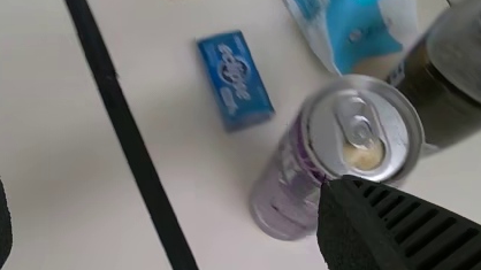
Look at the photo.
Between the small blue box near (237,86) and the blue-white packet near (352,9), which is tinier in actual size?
The small blue box.
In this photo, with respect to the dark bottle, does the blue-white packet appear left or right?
Left.
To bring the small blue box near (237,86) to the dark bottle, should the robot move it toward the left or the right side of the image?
Right.
